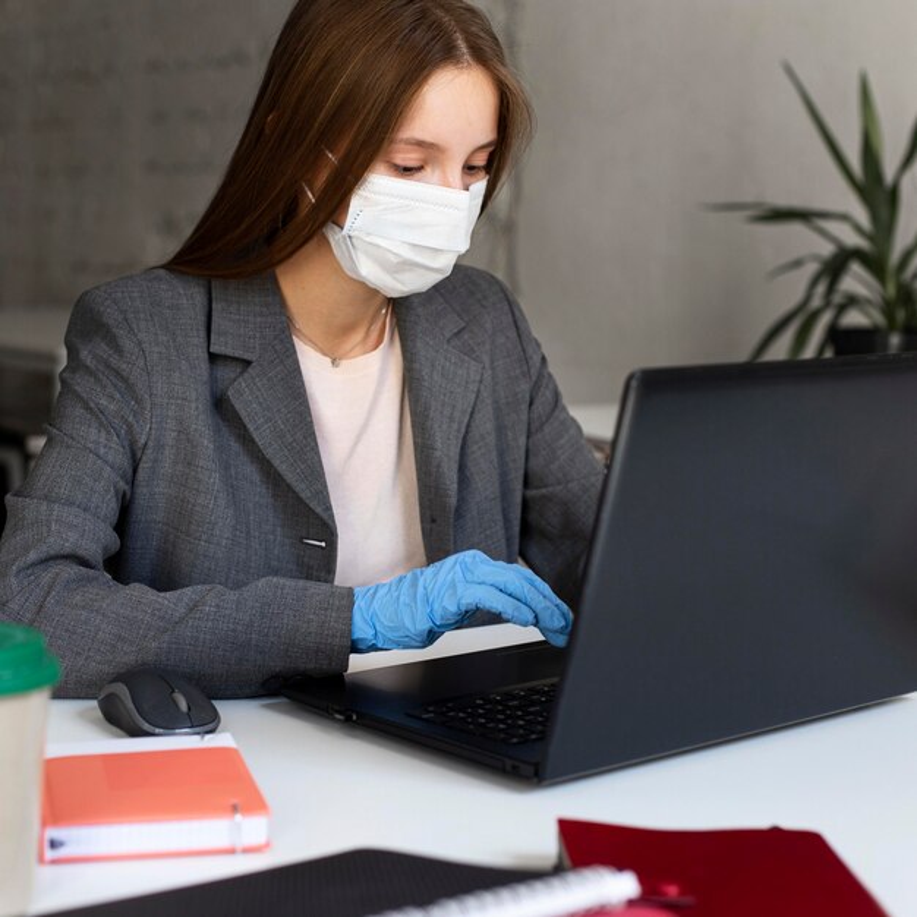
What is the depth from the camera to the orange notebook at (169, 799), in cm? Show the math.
Opposite edges: (40, 816), (267, 803)
True span across the line of sight ≈ 12.8 cm
Span in the image = √((267 - 40)² + (816 - 803)²) = 227 px
Focal length ≈ 1480 px
Depth = focal length × true span / span in the image = 1480 × 12.8 / 227 = 83.5 cm
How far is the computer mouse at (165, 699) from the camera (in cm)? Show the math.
Opposite edges: (97, 706), (215, 706)
True span across the line of sight ≈ 8.2 cm
Span in the image = 215 - 97 = 118 px
Depth = focal length × true span / span in the image = 1480 × 8.2 / 118 = 102.8 cm
